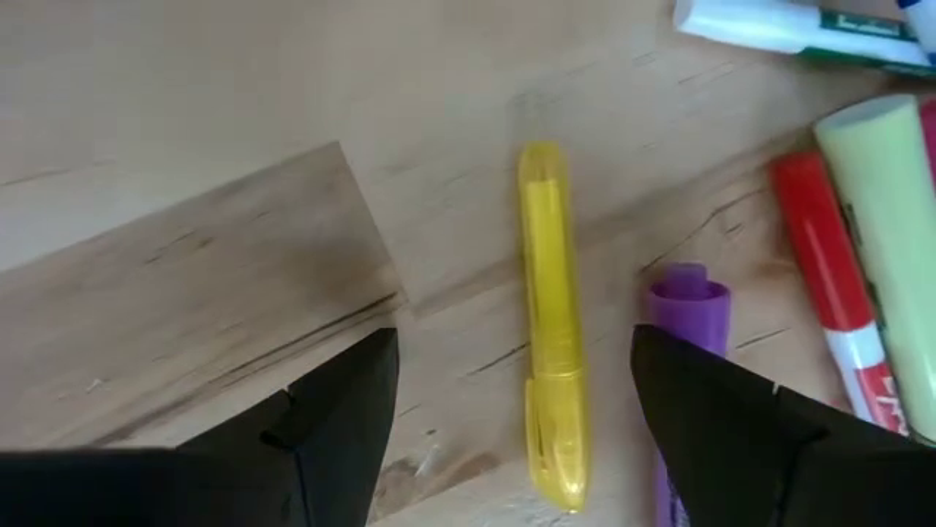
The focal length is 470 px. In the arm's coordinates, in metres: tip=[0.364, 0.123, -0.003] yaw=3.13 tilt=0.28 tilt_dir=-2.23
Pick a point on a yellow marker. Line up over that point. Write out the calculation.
Yellow marker: at (552, 314)
Spot straight below the gripper: (516, 335)
Gap right in the picture ≈ 0.007 m
Gap up in the picture ≈ 0.007 m
Picture right, in the arm's axes = (cos(yaw), sin(yaw)) = (cos(3.13), sin(3.13)) = (-1.000, 0.012)
Picture up, in the arm's axes = (-sin(yaw), cos(yaw)) = (-0.012, -1.000)
Move = gap right * picture right + gap up * picture up = 0.007 * (-1.000, 0.012) + 0.007 * (-0.012, -1.000) = (-0.007, -0.007) m
Goal = tip + move = (0.364, 0.123) + (-0.007, -0.007) = (0.357, 0.116) m
Distance to move = sqrt((-0.007)^2 + (-0.007)^2) = 0.010 m
Lined up already (within 0.02 m)? 0.010 < 0.02, so yes
